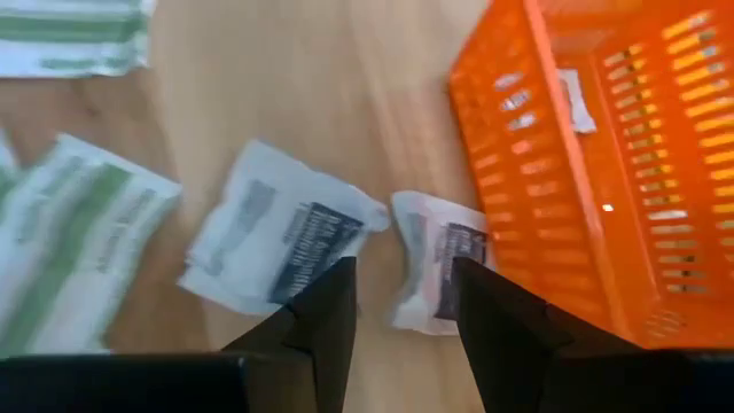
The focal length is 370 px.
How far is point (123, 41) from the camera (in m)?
0.11
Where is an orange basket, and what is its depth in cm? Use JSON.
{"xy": [608, 201], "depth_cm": 17.5}
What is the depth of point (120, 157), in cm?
10.7
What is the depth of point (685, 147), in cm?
16.1
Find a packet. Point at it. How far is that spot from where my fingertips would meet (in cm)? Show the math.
Where the fingertips would meet: pixel (409, 269), depth ≈ 10.9 cm
Packet: pixel (442, 227), depth ≈ 14.2 cm
Forward = object depth − fingertip depth = 14.2 − 10.9 = 3.3 cm
Right of the fingertips ≈ 1.6 cm
Down from the fingertips ≈ -1.0 cm
Total distance = √(forward² + right² + down²) = √(3.3² + 1.6² + (-1.0)²) = 3.8 cm
